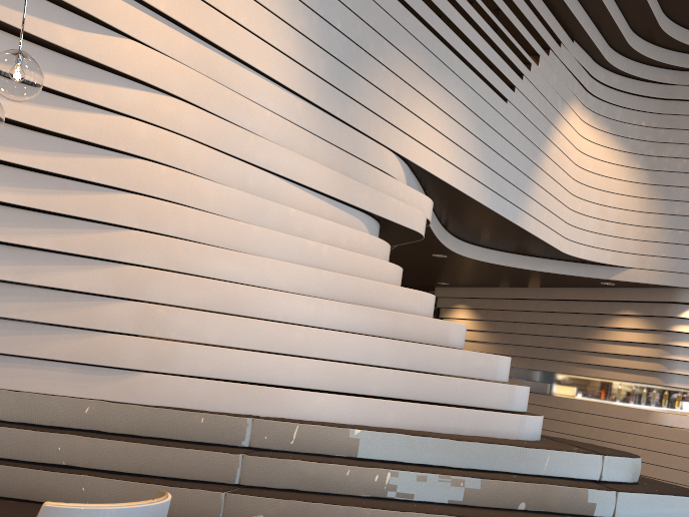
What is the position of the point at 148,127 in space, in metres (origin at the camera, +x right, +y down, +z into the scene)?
(-0.99, -0.65, 4.66)

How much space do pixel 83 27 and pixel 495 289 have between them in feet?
35.8

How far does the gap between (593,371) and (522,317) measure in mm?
1634

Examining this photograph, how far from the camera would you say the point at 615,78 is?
11.3 meters

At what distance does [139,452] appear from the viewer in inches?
174

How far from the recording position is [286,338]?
5.01m

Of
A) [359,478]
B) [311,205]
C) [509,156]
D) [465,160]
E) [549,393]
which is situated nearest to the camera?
[359,478]

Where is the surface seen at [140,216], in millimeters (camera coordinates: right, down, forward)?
(-1044, -206, 4633)

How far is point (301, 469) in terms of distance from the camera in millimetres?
4539

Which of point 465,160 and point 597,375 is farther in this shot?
point 597,375

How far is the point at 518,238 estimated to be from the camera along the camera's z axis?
10.3 m

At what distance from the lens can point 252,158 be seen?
210 inches

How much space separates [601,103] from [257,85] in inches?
276

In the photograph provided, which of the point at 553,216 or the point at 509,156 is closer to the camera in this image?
the point at 509,156

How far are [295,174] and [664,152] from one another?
23.7ft

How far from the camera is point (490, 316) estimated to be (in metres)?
14.6

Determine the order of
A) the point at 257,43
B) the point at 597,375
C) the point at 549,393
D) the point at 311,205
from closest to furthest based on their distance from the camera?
the point at 257,43 < the point at 311,205 < the point at 597,375 < the point at 549,393

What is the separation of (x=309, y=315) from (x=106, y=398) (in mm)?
1270

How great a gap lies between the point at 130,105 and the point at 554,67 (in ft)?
21.4

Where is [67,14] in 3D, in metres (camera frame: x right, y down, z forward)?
(-1.26, -1.10, 4.25)

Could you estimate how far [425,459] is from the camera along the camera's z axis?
16.1 feet

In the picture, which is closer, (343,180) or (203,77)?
(203,77)

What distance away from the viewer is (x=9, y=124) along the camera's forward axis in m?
4.24
